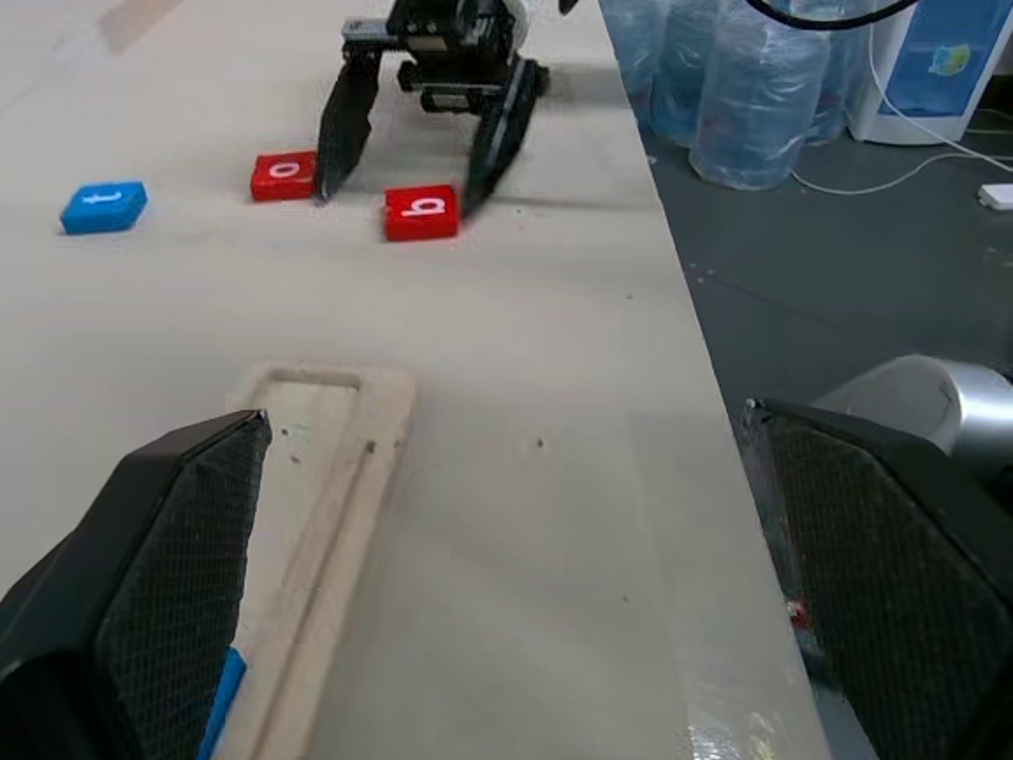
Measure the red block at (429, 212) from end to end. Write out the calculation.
True size: about 3.0 cm
Endpoints: (386, 216), (458, 210)
Size in the image = sqrt((458 - 386)^2 + (216 - 210)^2) = 72 px
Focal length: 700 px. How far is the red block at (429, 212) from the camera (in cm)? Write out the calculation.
Distance = focal length * true size / size in the image = 700 * 3.0 / 72 = 29.2 cm
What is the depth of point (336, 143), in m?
0.323
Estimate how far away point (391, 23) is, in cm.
30.3
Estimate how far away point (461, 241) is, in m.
0.291
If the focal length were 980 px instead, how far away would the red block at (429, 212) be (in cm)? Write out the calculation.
Distance = focal length * true size / size in the image = 980 * 3.0 / 72 = 40.8 cm
